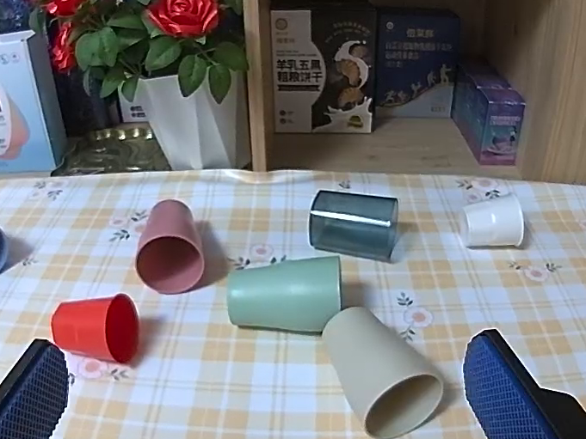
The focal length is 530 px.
**Question:** If this photo were rotated 360 degrees, which side would the pink cup at [171, 264] be on, left or right?
**Answer:** left

**Question:** Were the red cup at [104, 330] and the beige cup at [386, 384] swapped, would the camera then see the red cup at [104, 330] to the right or left of the beige cup at [386, 384]?
**Answer:** right

**Question:** If the small white cup at [491, 221] tows the red cup at [104, 330] behind it, which way is the pair heading in the image, right or left?
**Answer:** right

**Question:** From the camera's viewpoint, would 'go right of the small white cup at [491, 221]' be a good hint for finding the pink cup at [171, 264]?
**Answer:** no

